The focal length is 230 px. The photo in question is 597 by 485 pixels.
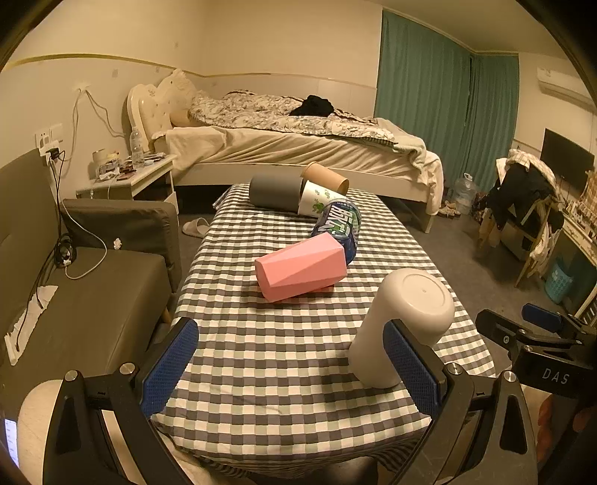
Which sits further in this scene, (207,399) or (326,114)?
(326,114)

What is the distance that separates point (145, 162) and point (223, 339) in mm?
1076

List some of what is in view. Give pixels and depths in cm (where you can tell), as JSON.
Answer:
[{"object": "grey sofa", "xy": [82, 299]}, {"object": "tall white cup", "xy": [401, 300], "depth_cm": 14.3}, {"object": "bed", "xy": [299, 149], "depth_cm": 121.8}, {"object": "pink faceted cup", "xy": [300, 269], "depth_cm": 24.5}, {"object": "grey cup", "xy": [274, 192], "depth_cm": 42.4}, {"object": "white printed cup", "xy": [317, 200], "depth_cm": 40.4}]

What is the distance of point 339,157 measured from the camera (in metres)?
1.248

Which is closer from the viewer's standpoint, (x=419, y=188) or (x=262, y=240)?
(x=262, y=240)

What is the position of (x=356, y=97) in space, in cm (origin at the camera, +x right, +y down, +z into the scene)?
(80.3, -191.5, 220.9)

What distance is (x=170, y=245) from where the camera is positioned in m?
0.664

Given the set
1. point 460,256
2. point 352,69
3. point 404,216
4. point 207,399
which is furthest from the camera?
point 352,69

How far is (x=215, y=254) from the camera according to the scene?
1.069 ft

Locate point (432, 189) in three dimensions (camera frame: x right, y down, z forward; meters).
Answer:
(0.983, -0.457, 1.316)

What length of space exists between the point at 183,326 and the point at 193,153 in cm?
136.7

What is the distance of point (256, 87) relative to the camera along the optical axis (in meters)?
2.114

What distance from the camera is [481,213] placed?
1.913 metres

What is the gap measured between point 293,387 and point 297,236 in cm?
25.3

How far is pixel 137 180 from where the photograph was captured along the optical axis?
2.522 ft

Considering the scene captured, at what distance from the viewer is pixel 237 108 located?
1.461 m

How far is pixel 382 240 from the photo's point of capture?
40.0cm

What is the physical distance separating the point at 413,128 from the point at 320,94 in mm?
1316
